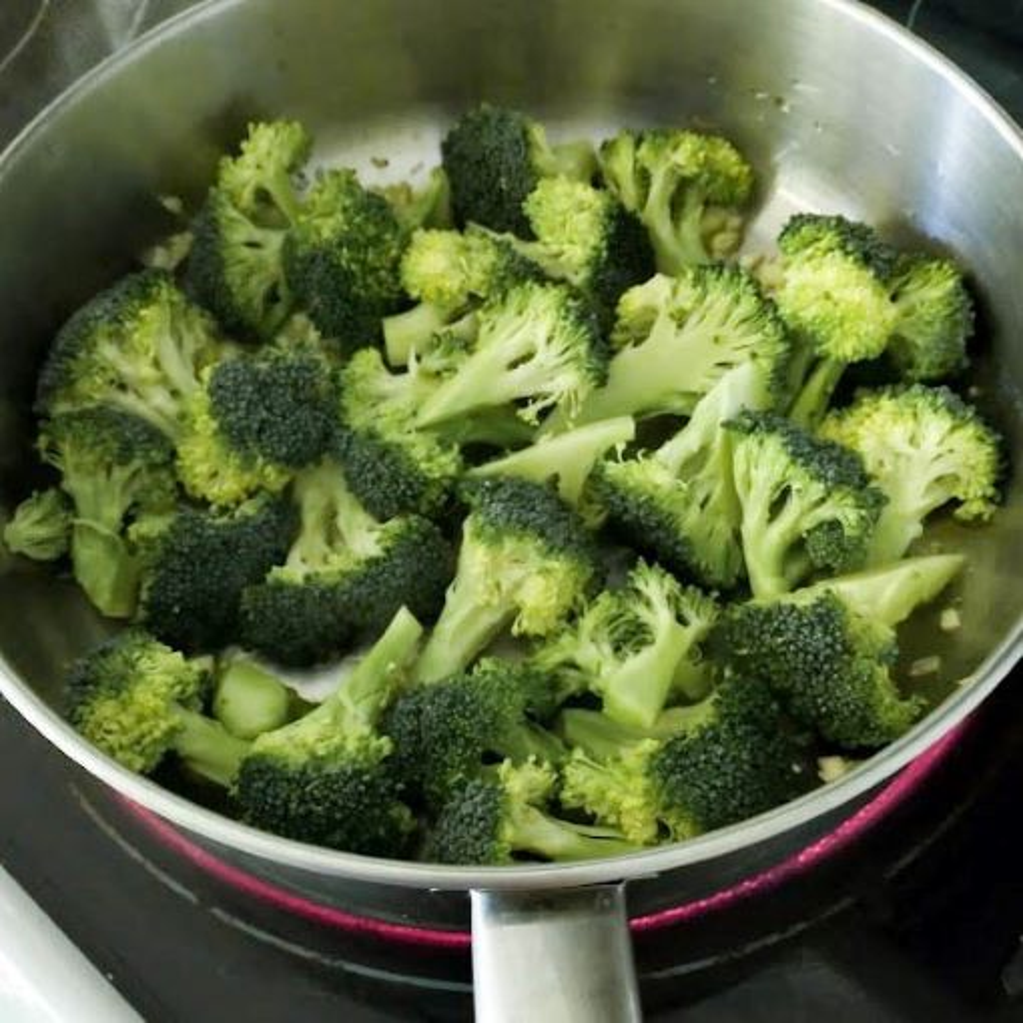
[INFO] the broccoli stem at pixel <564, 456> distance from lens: 59.5 cm
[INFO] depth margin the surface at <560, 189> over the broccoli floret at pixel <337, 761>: 10.1 cm
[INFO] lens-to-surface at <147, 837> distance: 56.0 cm
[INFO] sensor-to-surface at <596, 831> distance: 54.1 cm
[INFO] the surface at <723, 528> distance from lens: 58.9 cm
